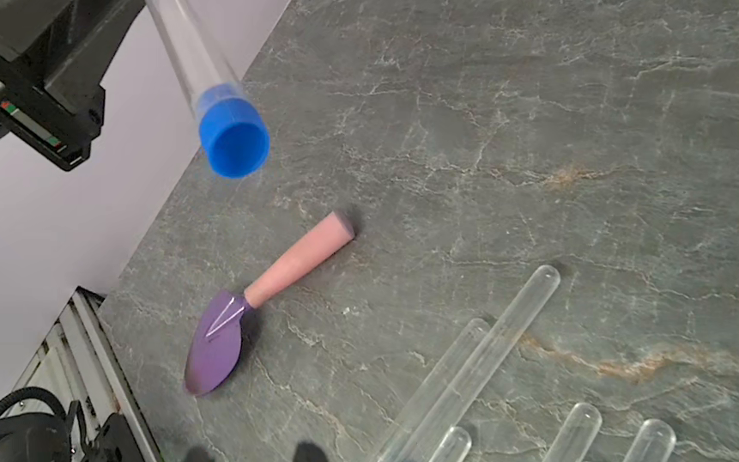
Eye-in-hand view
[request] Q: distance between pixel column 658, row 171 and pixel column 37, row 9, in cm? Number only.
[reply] 33.5
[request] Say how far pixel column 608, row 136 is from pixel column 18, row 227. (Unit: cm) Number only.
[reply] 60.0
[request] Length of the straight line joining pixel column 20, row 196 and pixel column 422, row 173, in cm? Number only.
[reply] 46.5
